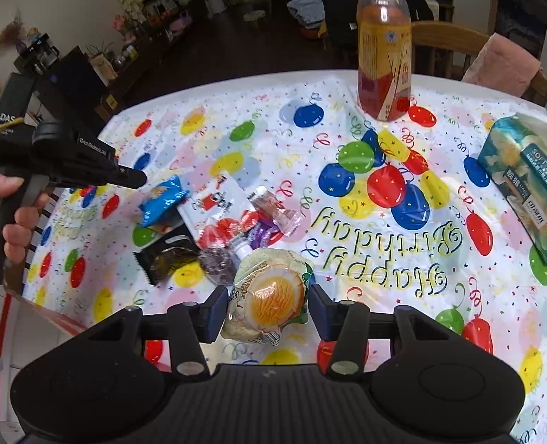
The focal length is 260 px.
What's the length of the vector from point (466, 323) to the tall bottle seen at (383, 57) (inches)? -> 11.1 inches
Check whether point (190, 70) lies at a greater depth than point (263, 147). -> Yes
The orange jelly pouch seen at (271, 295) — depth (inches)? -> 5.1 inches
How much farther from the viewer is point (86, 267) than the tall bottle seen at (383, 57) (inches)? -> 3.2 inches
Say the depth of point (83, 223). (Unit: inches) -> 14.3 inches
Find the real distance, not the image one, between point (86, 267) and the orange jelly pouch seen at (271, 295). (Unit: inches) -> 13.1 inches
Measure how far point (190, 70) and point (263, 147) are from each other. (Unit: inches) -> 94.4 inches
